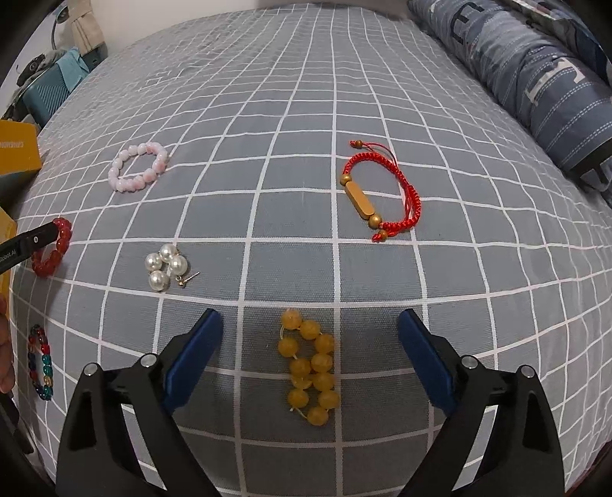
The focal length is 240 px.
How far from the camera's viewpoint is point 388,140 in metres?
0.186

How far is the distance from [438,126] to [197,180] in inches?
9.73

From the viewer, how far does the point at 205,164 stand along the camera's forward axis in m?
0.166

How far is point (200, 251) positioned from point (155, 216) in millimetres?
53

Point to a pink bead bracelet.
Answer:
(139,166)

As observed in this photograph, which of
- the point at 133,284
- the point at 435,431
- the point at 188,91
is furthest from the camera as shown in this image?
the point at 188,91

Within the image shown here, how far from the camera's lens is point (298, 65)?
0.301m

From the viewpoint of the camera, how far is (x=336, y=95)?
0.236 metres

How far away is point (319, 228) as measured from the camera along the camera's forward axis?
138 millimetres

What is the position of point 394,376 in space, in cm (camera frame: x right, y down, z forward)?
(4.1, 6.4, 10.1)

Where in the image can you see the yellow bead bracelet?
[310,369]

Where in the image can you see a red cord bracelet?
[381,191]

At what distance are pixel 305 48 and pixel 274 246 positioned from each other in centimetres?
47.8

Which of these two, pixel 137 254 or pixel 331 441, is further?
pixel 137 254

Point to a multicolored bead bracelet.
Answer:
(40, 363)

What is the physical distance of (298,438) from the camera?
0.282 ft

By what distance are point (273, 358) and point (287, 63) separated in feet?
1.388

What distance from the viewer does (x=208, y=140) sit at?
18.4 centimetres

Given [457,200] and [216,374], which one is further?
[457,200]

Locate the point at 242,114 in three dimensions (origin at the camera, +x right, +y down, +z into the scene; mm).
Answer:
(-73, -140, 208)

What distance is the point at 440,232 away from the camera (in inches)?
5.47
